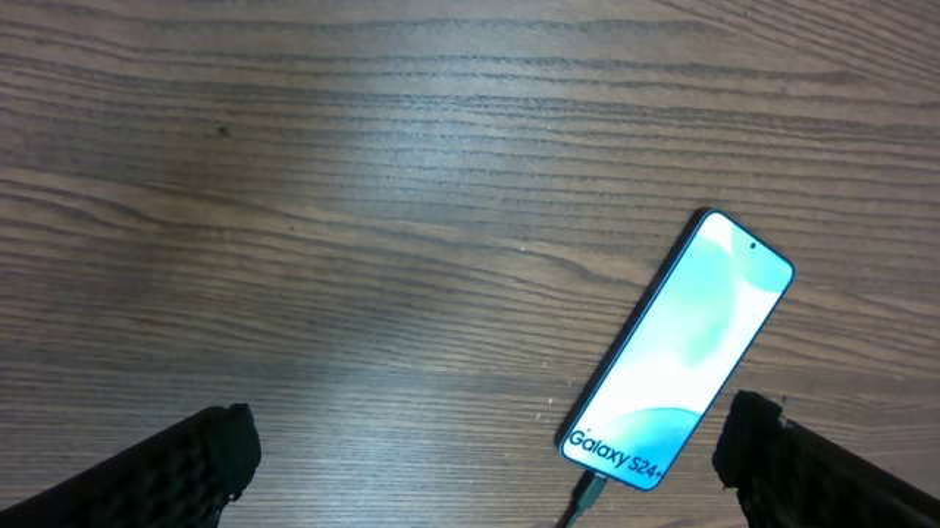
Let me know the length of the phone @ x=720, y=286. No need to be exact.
About 0.15 m.
